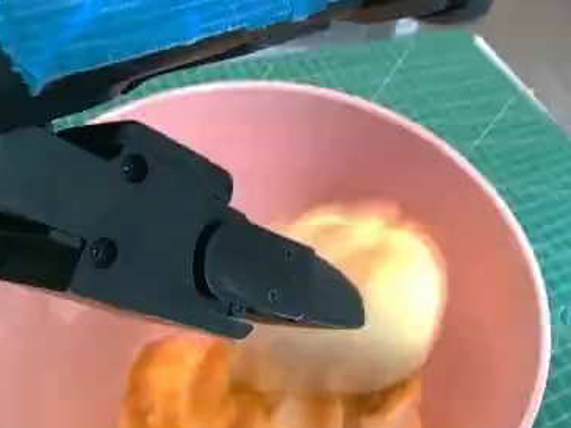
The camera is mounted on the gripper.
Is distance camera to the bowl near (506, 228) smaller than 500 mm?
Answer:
Yes.
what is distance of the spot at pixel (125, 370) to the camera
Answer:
About 246 mm from the camera.
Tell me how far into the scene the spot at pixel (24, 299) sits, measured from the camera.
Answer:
It's 216 mm away.
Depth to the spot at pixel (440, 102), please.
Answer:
Roughly 438 mm from the viewpoint.
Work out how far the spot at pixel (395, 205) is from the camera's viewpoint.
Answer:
Roughly 276 mm.
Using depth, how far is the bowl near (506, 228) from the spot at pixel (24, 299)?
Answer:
approx 175 mm
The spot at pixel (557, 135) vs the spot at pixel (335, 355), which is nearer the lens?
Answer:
Looks like the spot at pixel (335, 355).
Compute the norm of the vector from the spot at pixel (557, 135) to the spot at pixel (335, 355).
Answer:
Best guess: 314 mm.
